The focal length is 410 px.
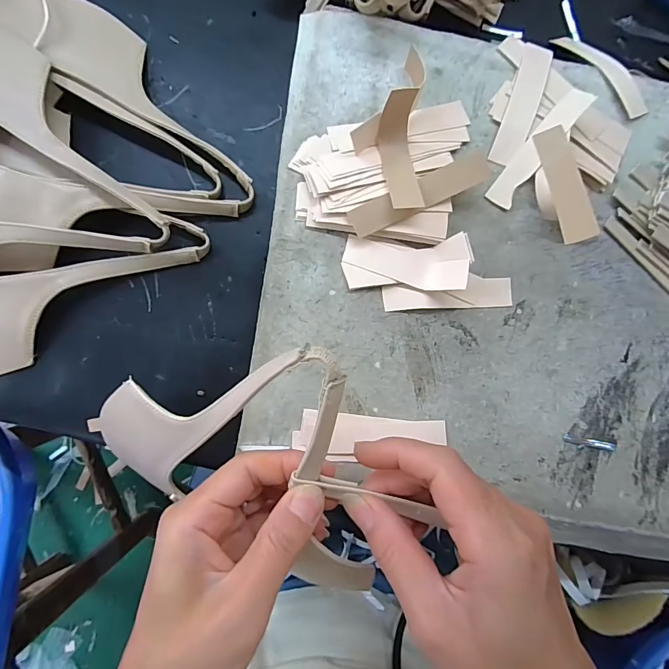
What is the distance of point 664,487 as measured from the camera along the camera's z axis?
262 millimetres

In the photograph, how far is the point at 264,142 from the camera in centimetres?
28.3

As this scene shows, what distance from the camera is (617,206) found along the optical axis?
268 mm

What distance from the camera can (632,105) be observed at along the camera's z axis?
273mm

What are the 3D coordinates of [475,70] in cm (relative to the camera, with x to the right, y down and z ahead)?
(9.2, -17.3, 26.8)

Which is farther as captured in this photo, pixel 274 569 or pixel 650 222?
pixel 650 222

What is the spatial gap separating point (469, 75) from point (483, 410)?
0.217 meters

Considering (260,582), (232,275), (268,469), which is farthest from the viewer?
(232,275)

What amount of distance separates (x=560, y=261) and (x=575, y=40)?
17.5 cm

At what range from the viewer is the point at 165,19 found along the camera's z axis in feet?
0.922

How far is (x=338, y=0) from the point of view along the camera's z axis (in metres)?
0.268

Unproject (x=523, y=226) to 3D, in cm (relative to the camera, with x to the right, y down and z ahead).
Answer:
(12.3, -7.0, 26.6)

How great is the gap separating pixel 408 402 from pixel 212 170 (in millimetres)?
196

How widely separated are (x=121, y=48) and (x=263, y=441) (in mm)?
265

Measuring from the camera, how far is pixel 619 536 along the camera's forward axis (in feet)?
0.877

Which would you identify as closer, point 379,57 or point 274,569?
point 274,569

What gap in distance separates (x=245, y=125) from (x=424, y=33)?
131 millimetres

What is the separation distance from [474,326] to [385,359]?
60mm

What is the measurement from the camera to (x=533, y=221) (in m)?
0.267

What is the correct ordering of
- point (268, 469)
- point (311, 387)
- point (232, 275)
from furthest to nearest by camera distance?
1. point (232, 275)
2. point (311, 387)
3. point (268, 469)

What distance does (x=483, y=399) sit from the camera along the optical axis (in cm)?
25.8

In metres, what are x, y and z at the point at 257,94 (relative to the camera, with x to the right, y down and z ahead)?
(-0.054, -0.167, 0.286)
